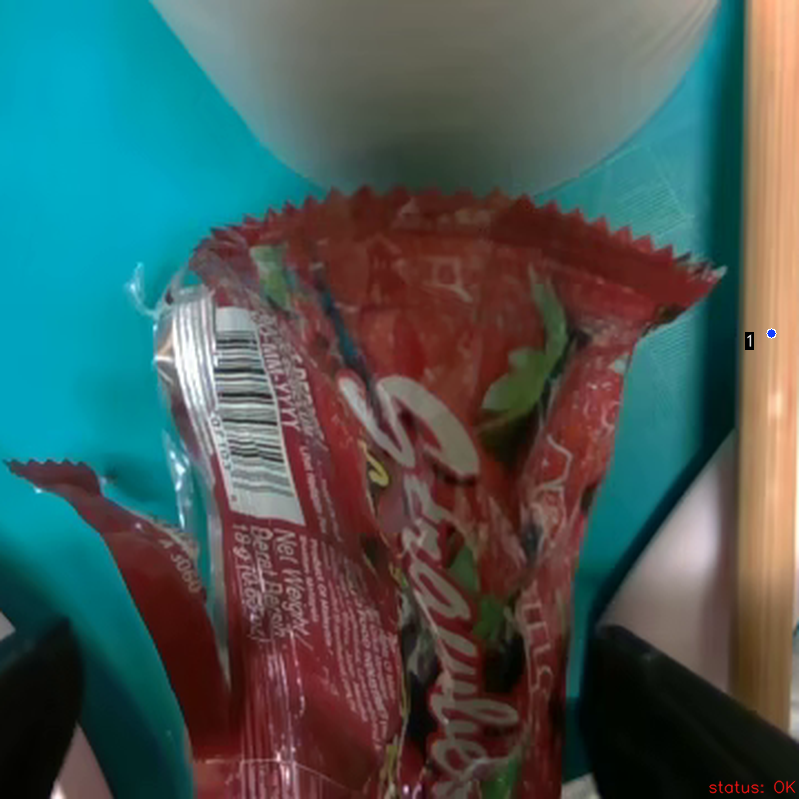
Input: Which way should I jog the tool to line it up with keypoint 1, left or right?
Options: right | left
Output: right
